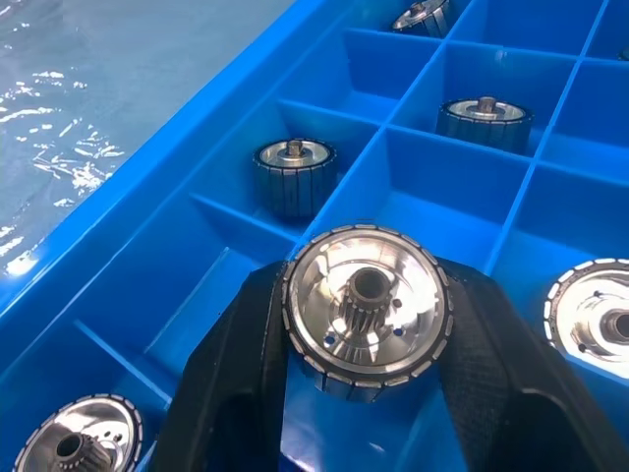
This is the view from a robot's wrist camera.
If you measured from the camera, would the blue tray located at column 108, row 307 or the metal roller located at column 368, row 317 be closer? metal roller
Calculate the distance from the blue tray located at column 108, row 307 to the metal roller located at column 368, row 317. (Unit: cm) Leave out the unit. 8.1
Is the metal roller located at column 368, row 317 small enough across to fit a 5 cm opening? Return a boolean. true
